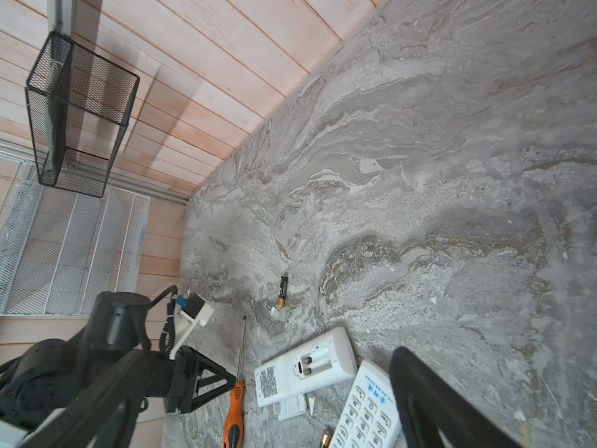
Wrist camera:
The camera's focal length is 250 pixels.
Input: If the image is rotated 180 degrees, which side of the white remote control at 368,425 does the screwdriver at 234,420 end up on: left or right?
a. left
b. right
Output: b. right
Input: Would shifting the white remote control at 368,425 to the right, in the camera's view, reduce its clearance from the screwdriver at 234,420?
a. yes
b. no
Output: b. no
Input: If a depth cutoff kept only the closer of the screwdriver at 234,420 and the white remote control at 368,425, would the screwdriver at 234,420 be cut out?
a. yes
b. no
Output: a. yes
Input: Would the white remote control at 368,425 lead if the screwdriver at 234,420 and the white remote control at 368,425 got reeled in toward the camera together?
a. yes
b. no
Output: a. yes
